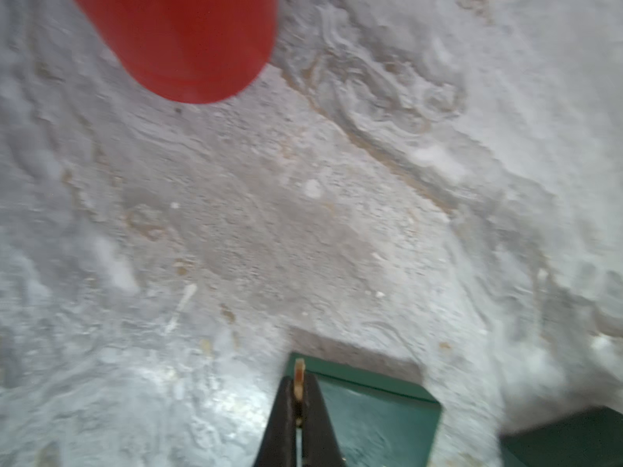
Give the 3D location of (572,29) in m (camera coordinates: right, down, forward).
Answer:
(0.171, -0.125, 0.182)

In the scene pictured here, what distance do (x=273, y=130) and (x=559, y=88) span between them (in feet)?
0.62

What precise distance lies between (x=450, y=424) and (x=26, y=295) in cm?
24.5

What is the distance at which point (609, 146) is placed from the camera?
185mm

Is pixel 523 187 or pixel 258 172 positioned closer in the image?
pixel 258 172

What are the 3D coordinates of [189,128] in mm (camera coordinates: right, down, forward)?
(-66, -53, 139)

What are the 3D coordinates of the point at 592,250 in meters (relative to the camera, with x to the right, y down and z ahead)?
(0.186, 0.011, 0.181)

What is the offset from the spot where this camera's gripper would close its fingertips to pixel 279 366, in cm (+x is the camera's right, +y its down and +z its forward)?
(-1.4, 1.7, 5.1)

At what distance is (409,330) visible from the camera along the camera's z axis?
6.24 inches

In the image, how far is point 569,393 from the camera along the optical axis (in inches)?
6.95

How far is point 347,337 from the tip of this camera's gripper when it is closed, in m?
0.06

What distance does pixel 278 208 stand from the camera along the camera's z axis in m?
0.15

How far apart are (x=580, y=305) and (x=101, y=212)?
295 millimetres

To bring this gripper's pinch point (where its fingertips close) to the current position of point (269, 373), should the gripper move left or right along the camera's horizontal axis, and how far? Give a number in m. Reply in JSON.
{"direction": "left", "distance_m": 0.020}

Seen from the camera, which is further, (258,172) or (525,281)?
(525,281)

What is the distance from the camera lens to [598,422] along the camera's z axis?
6.62 inches

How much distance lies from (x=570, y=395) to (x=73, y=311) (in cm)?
30.2

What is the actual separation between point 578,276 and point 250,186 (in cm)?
21.8

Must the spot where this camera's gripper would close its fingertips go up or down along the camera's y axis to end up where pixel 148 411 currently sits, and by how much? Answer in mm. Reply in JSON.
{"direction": "down", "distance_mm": 36}

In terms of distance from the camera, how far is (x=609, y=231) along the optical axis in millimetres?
184

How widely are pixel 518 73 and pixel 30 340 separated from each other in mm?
313

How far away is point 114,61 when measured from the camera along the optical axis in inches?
5.19

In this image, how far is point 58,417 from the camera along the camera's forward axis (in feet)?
0.41

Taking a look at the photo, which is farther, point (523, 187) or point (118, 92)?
point (523, 187)

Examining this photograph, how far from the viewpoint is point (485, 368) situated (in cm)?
16.7
